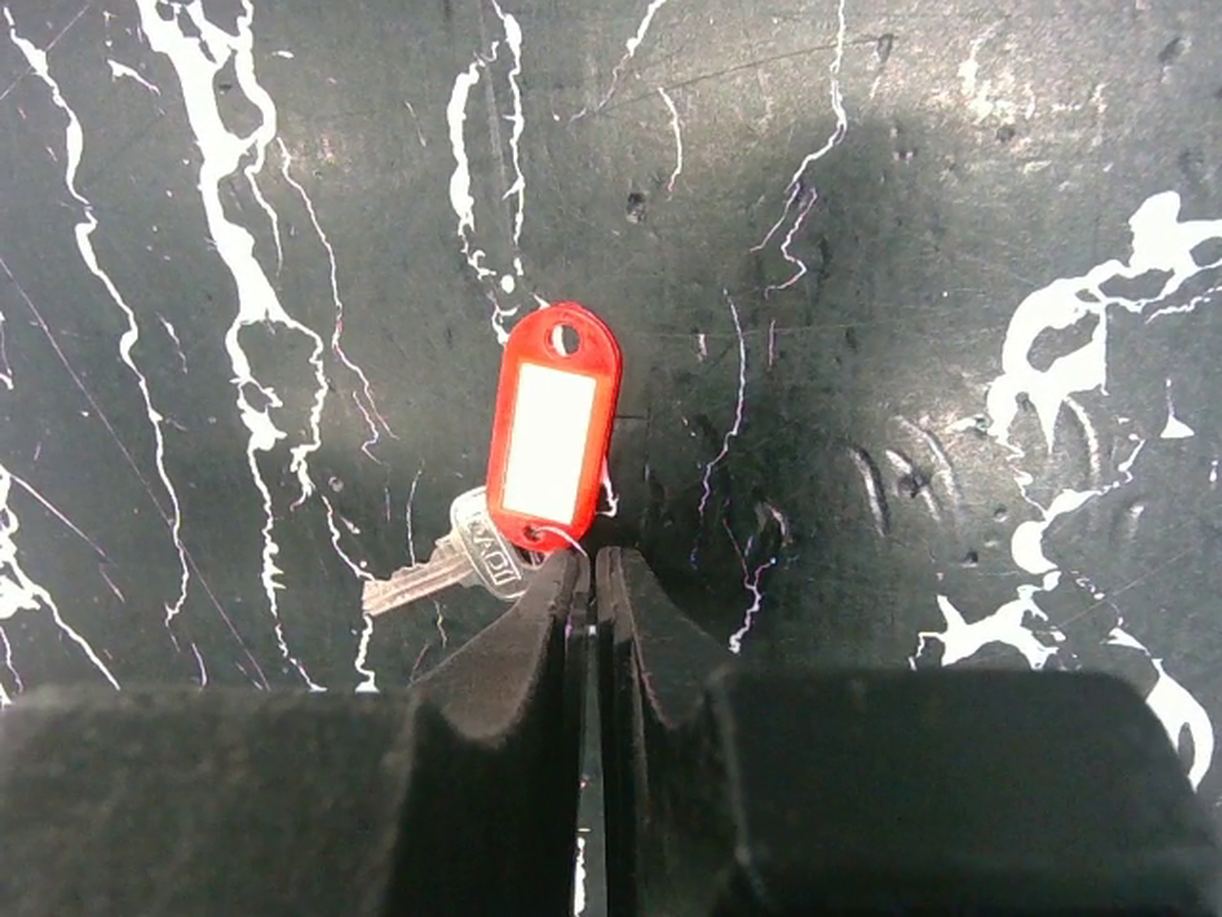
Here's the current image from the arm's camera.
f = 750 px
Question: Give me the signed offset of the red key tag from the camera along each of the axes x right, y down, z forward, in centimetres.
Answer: (-1.0, -1.3, 13.9)

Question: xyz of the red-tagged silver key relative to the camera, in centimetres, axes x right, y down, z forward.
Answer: (-3.0, 1.9, 16.2)

